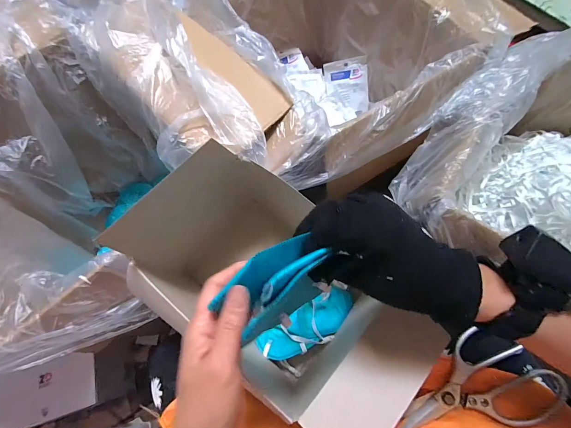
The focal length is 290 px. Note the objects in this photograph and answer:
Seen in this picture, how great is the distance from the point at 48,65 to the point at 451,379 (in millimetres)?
965

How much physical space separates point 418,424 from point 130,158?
962 millimetres

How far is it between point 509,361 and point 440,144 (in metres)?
0.359

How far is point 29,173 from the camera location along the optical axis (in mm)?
679

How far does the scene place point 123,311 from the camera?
46.9 centimetres

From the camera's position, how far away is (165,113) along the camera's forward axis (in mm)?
539

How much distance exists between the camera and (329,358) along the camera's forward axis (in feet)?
1.437

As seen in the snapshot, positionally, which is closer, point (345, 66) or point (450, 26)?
point (450, 26)

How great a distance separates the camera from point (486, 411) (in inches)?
13.06

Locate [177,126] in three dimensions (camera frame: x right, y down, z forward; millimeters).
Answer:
(-200, -163, 524)

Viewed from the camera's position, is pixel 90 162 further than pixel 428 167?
Yes

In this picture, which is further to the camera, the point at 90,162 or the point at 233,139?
the point at 90,162

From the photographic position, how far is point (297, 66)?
0.947 m

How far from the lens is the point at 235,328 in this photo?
22.5cm

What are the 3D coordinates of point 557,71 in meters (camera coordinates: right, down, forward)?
(0.512, -0.270, 0.530)

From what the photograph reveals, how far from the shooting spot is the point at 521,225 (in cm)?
51.2

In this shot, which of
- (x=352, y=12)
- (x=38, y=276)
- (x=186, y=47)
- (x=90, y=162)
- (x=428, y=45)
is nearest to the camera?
(x=38, y=276)

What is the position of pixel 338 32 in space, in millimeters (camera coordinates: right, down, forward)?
(164, -563, 867)

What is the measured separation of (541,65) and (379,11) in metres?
0.389

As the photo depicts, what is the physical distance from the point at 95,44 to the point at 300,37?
1.916ft

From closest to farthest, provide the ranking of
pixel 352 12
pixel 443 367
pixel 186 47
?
pixel 443 367
pixel 186 47
pixel 352 12

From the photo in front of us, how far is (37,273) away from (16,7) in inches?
23.42

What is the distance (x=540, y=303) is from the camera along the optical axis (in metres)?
0.214
